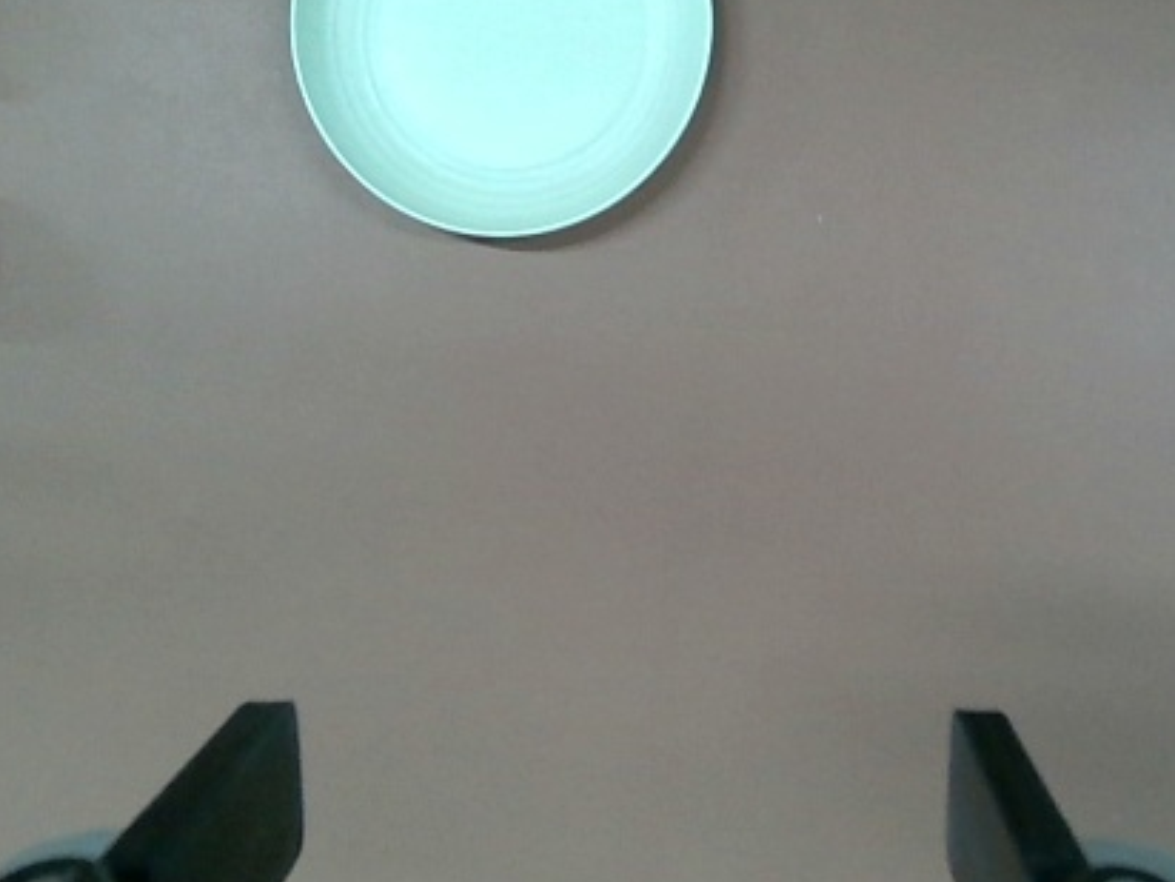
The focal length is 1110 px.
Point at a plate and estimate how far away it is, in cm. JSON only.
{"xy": [503, 9], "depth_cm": 60.7}
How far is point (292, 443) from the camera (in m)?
0.626
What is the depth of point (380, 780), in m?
0.634
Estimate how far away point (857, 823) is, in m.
0.630
